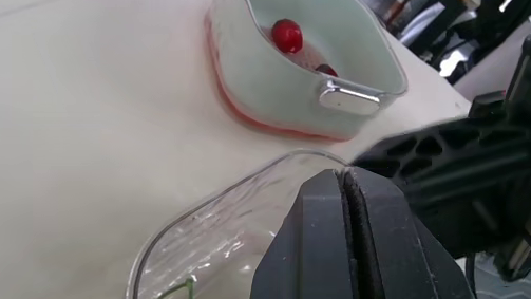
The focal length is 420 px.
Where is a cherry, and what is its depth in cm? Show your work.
Location: (287, 35)
Edge pixels: (272, 36), (302, 36)
Apparent size = 302 - 272 = 30 px
Physical size ≈ 2.7 cm
Distance from the camera = focal length · physical size / apparent size = 420 · 2.7 / 30 = 37.8 cm
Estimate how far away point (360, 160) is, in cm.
12.6
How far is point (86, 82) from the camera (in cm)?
25.9
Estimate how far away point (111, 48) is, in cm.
28.9
